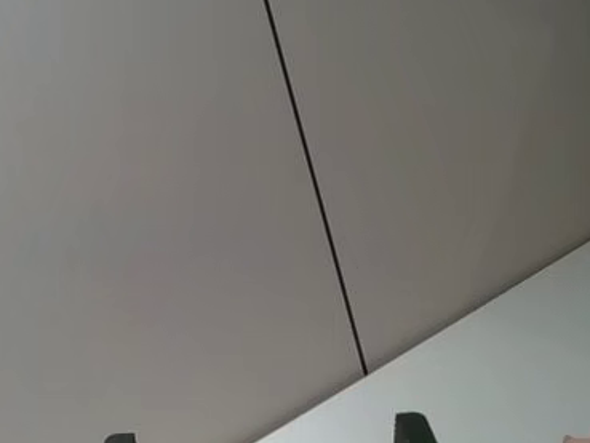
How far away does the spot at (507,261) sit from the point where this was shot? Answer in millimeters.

710 millimetres

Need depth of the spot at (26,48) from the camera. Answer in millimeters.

424 millimetres

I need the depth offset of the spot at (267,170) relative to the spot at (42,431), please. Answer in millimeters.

76 millimetres

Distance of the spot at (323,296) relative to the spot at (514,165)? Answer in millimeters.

268 millimetres

